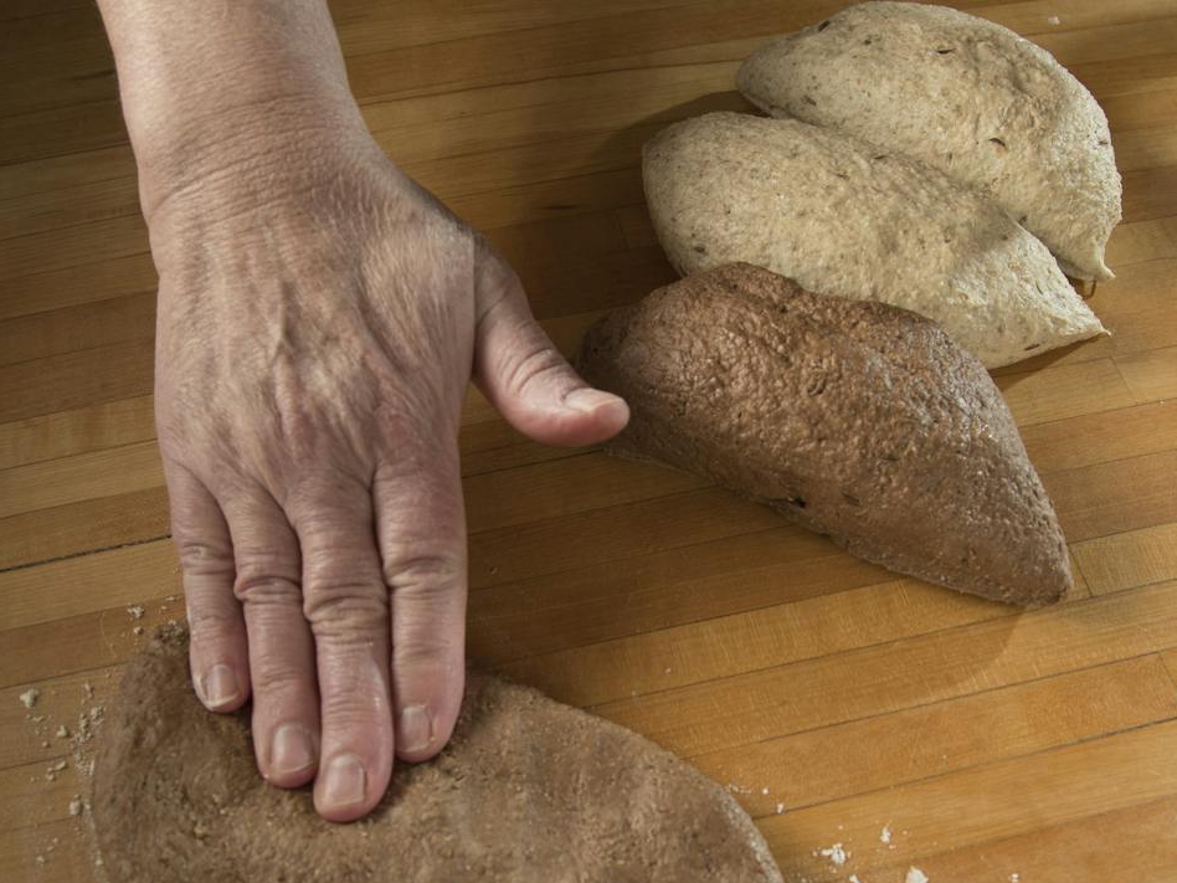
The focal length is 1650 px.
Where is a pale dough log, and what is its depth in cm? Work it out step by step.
Location: (857, 230)
Edges: (644, 153), (1101, 326)
Apparent span = sqrt((1101 - 644)**2 + (326 - 153)**2) = 489 px
Physical span ~ 15.8 cm
Distance from the camera = focal length * physical span / apparent span = 1650 * 15.8 / 489 = 53.3 cm
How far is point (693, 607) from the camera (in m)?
0.520
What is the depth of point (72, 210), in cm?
59.1
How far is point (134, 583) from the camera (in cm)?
52.7
